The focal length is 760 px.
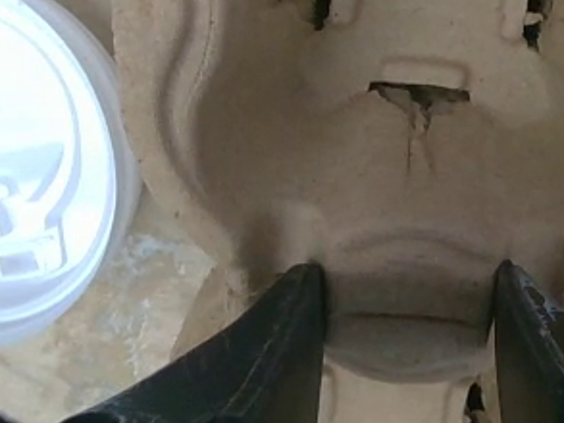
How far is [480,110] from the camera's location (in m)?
0.163

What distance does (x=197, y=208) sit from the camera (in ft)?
0.458

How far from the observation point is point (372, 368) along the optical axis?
150 mm

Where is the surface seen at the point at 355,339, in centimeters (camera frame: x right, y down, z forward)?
(1.4, 2.5, 14.8)

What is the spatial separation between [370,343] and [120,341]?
5.02 inches

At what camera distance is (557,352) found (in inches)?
3.63

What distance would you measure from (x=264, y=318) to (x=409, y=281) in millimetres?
38

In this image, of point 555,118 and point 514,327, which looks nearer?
point 514,327

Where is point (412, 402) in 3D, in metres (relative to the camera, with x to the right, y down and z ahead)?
(0.034, 0.050, 0.198)

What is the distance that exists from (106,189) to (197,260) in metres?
0.045

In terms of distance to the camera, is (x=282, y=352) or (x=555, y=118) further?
(x=555, y=118)

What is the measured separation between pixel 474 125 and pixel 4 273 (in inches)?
5.14

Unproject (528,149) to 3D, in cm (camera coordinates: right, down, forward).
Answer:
(5.2, -1.3, 15.3)

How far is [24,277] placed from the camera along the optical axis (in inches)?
8.40

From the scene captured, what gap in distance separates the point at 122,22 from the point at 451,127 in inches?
2.80

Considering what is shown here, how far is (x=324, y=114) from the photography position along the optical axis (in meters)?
0.162

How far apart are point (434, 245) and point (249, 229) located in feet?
0.113

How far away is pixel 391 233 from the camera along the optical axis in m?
0.140

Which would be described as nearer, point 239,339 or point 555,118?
point 239,339

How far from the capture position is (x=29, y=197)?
0.686ft

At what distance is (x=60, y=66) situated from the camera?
0.638ft
